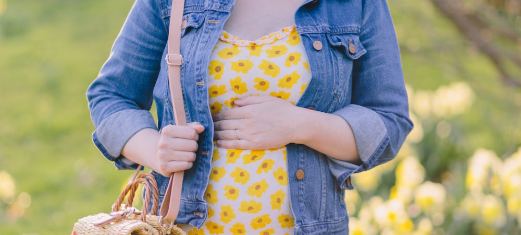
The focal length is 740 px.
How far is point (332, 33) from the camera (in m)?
1.365
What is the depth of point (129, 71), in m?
1.392
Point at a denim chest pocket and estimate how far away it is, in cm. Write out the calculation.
Position in the image: (343, 65)
Edge pixels: (338, 108), (347, 33)
Span in pixels = √((347 - 338)² + (108 - 33)²) = 76 px
Real span ≈ 13.8 cm
Distance from the camera = focal length × real span / span in pixels = 740 × 13.8 / 76 = 134.4 cm
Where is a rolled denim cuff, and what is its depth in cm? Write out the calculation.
Position in the image: (363, 140)
Edge pixels: (345, 188), (370, 109)
Span in pixels = √((370 - 345)² + (188 - 109)²) = 83 px
Real span ≈ 15.1 cm
Distance from the camera = focal length × real span / span in pixels = 740 × 15.1 / 83 = 134.6 cm
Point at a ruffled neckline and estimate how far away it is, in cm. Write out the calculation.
Position in the image: (259, 40)
Edge pixels: (219, 39), (296, 30)
Span in pixels = √((296 - 219)² + (39 - 30)²) = 78 px
Real span ≈ 13.9 cm
Distance from the camera = focal length × real span / span in pixels = 740 × 13.9 / 78 = 131.9 cm
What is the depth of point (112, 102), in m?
1.377
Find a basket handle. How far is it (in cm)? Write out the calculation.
Position in the image: (147, 198)
Edge pixels: (112, 211), (156, 183)
Span in pixels = √((156 - 112)² + (211 - 183)²) = 52 px
Real span ≈ 9.4 cm
Distance from the camera = focal length × real span / span in pixels = 740 × 9.4 / 52 = 133.8 cm
